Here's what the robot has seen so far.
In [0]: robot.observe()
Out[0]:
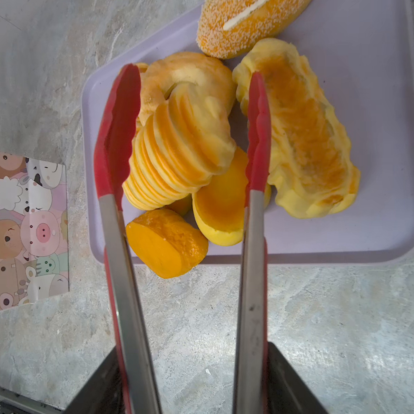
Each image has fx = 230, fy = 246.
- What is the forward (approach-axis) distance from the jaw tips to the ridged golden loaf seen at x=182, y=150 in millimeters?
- 104 millimetres more.
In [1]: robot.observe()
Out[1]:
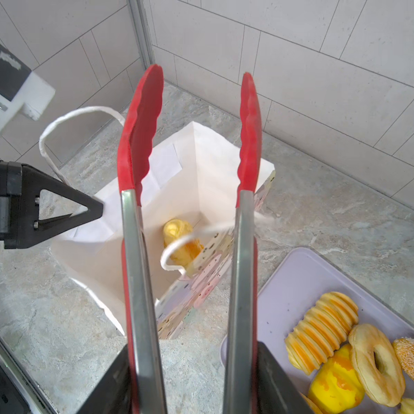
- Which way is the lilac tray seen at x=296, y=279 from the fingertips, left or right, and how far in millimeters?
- Close to 208 millimetres to the right.
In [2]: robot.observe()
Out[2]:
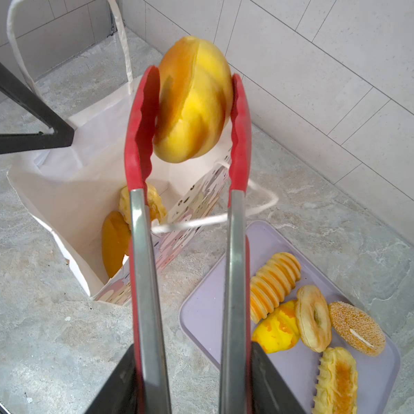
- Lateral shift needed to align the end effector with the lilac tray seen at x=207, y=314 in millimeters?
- Should be 31 millimetres to the right.
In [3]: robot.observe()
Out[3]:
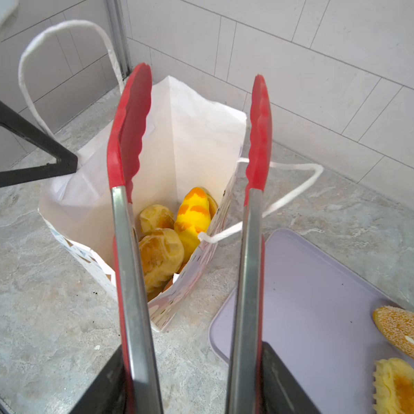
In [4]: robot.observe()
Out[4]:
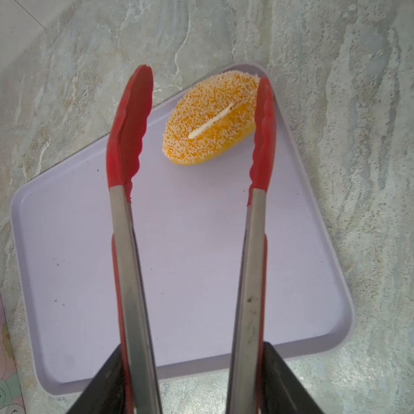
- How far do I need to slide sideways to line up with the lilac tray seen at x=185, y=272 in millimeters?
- Roughly 6 millimetres to the left.
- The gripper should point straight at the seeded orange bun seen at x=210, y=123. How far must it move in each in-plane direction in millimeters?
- Slide 18 millimetres to the right and 70 millimetres up.
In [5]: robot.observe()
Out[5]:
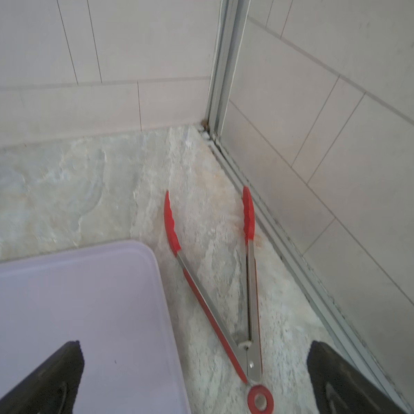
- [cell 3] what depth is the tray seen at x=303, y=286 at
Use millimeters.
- Depth: 435 millimetres.
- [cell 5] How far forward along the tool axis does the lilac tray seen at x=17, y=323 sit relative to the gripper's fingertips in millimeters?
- Around 103 millimetres to go.
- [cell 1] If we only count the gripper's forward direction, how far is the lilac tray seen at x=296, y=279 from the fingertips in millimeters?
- About 296 millimetres.
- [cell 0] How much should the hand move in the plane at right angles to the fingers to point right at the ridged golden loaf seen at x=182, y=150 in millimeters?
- 6 millimetres to the left and 57 millimetres up should do it.
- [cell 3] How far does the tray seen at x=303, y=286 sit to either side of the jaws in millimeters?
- Roughly 212 millimetres to the right.
